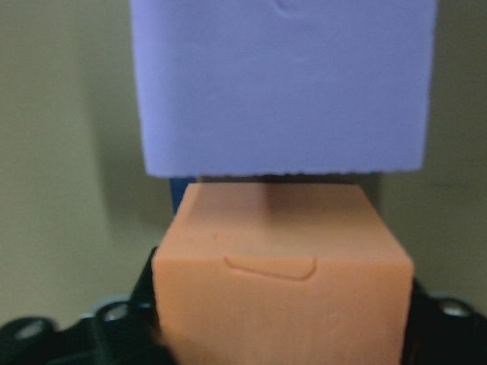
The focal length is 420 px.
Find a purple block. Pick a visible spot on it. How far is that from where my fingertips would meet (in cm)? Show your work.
Where the fingertips would meet: pixel (270, 263), depth ≈ 15.9 cm
Purple block: pixel (283, 59), depth ≈ 8.2 cm
Forward = object depth − fingertip depth = 8.2 − 15.9 = -7.7 cm
Right of the fingertips ≈ -0.3 cm
Down from the fingertips ≈ -5.9 cm
Distance = √(forward² + right² + down²) = √((-7.7)² + (-0.3)² + (-5.9)²) = 9.7 cm
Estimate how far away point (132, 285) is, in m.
0.129
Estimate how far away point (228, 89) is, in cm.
8.4
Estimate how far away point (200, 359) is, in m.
0.104
